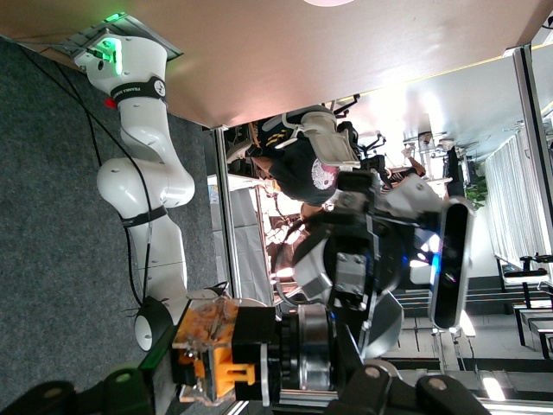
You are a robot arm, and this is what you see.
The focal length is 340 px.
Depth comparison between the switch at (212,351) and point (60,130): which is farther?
Point (60,130)
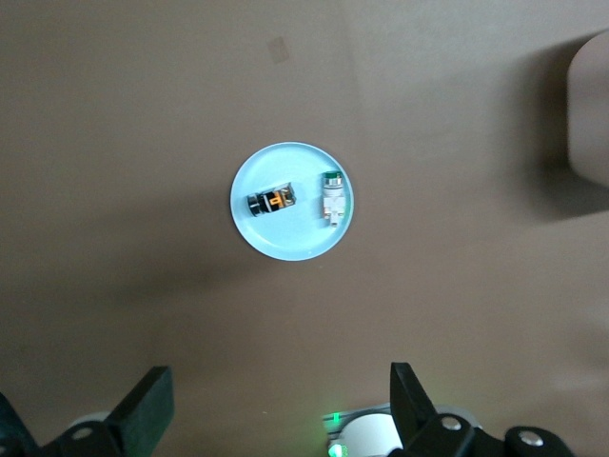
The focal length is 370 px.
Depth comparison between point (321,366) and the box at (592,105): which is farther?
Point (321,366)
